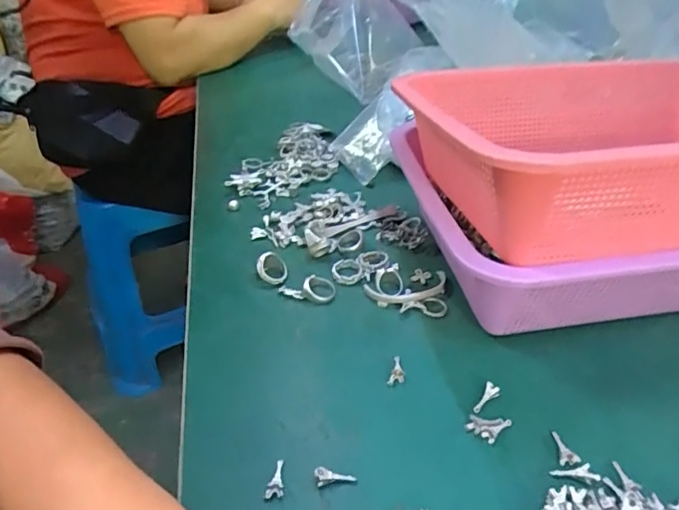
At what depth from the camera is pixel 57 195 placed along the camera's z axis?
157.0 cm

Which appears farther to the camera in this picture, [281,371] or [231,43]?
[231,43]

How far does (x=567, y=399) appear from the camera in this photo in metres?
0.316

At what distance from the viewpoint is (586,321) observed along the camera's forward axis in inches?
14.08

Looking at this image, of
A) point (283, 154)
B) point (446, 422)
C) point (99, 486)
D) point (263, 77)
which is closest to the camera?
point (99, 486)

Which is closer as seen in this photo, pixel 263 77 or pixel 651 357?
pixel 651 357

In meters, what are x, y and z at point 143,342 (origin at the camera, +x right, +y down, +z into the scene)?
(-0.440, 0.196, 1.163)

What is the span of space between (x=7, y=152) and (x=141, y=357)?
778 mm

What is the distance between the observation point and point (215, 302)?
393 mm

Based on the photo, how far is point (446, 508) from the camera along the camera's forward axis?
0.261 m

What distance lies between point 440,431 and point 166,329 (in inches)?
38.18

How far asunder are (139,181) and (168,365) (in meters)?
0.487

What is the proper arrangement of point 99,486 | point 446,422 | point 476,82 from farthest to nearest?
point 476,82 > point 446,422 > point 99,486

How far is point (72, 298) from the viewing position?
1.411m

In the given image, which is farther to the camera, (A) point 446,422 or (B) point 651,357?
(B) point 651,357

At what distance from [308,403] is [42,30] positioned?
0.835 m

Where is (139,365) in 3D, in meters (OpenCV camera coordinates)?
(-0.463, 0.256, 1.195)

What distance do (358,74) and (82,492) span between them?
0.662 metres

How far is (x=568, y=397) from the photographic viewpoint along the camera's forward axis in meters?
0.317

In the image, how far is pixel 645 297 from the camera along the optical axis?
13.38 inches

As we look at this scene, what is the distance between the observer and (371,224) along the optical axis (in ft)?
1.518

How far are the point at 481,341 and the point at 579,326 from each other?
0.070 m

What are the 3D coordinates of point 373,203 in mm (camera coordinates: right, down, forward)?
(33, -50, 500)
